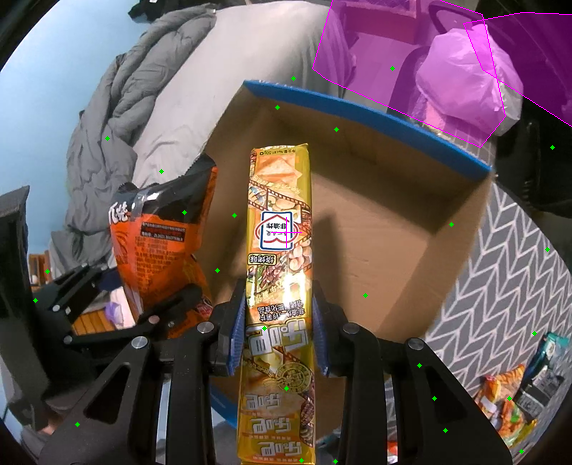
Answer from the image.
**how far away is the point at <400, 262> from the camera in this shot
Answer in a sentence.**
The scene depth at the point at <400, 262> is 8.1 in.

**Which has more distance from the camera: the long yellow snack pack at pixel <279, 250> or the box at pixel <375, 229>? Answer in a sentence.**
Between the box at pixel <375, 229> and the long yellow snack pack at pixel <279, 250>, the object deeper in the scene is the box.

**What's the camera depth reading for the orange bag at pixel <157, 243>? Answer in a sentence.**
The orange bag at pixel <157, 243> has a depth from the camera of 4.8 in.

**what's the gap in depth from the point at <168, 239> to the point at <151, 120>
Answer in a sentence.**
With the point at <168, 239> set to zero depth, the point at <151, 120> sits at 29.9 in.

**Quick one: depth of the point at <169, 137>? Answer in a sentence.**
The distance between the lens and the point at <169, 137> is 30.8 in.

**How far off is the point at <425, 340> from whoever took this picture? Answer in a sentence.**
From the lens, the point at <425, 340> is about 7.2 in away.

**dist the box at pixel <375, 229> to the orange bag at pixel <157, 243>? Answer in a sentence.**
The distance from the box at pixel <375, 229> to the orange bag at pixel <157, 243> is 8.0 in.

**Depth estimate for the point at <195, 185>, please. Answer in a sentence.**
The distance from the camera to the point at <195, 185> is 5.1 in.

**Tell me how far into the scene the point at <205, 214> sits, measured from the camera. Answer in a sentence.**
From the viewpoint of this photo, the point at <205, 214> is 5.5 in away.

